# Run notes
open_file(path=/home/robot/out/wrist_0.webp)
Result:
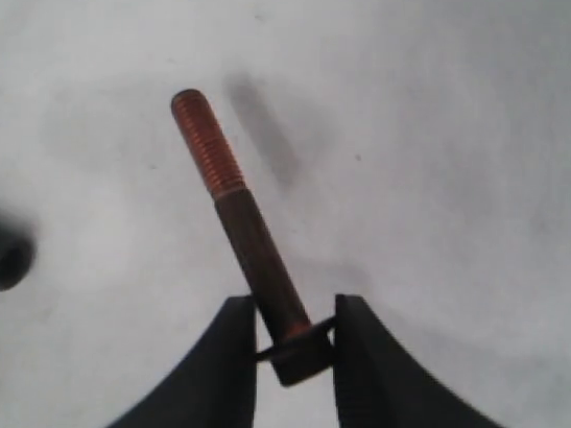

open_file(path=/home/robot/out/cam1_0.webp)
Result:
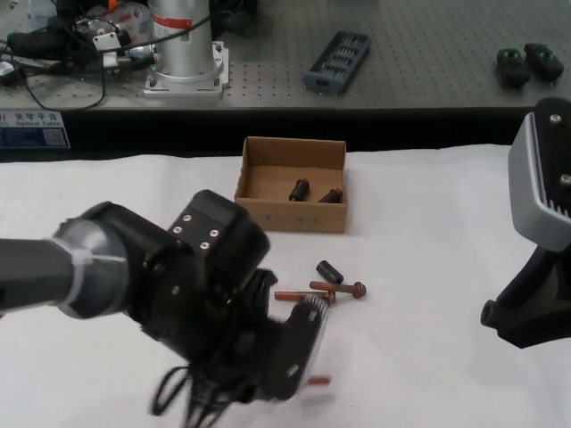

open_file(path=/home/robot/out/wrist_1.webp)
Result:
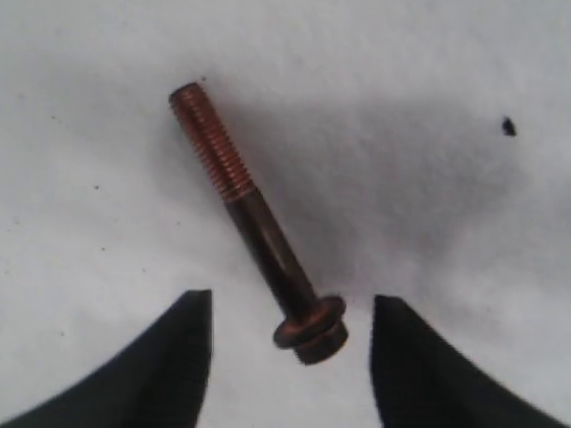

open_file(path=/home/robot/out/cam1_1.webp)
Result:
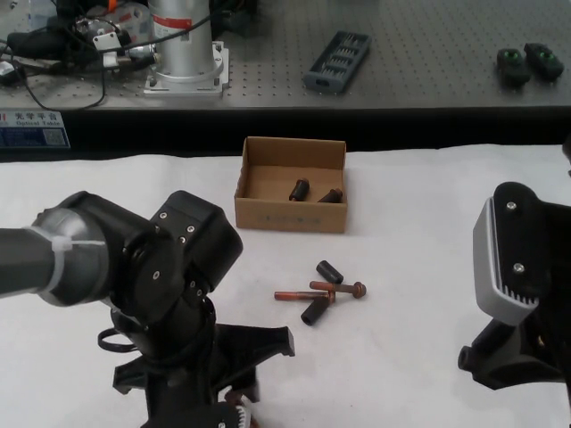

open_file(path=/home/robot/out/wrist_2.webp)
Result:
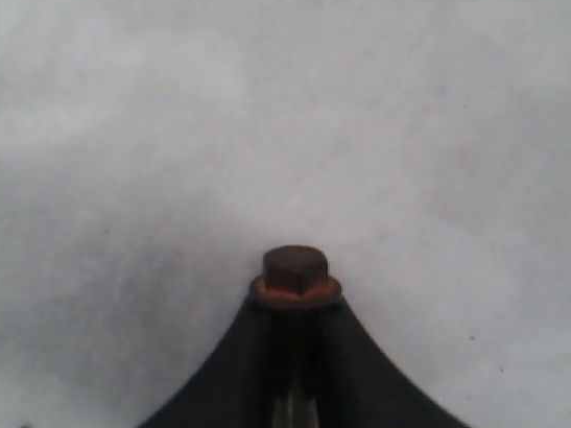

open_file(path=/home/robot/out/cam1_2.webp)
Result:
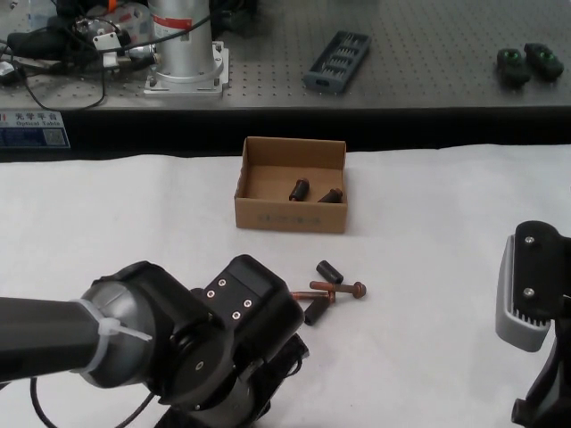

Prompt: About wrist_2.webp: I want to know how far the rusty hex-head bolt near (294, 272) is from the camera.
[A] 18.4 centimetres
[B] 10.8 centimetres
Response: [B]

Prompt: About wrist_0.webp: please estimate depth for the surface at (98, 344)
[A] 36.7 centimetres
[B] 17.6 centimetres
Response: [B]

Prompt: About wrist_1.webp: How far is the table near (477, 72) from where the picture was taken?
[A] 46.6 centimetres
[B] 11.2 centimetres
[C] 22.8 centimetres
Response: [B]

